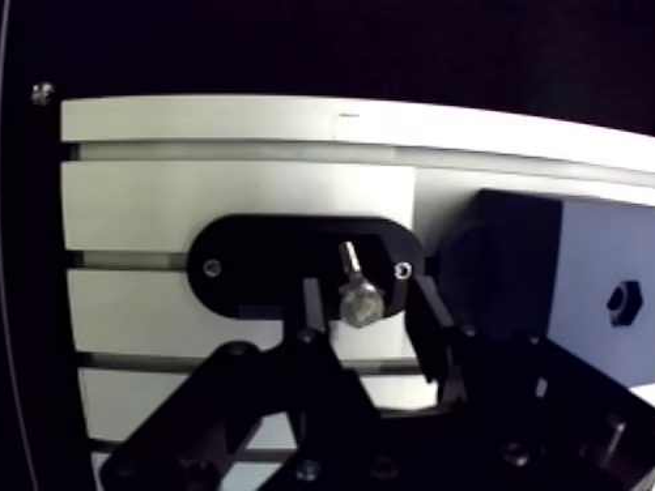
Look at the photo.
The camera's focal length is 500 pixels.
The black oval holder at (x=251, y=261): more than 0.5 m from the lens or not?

no

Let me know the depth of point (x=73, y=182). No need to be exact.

0.20 m

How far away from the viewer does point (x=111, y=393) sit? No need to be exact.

0.22 m

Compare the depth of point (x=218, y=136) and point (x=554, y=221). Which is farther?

point (x=218, y=136)

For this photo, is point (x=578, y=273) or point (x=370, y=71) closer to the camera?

point (x=578, y=273)

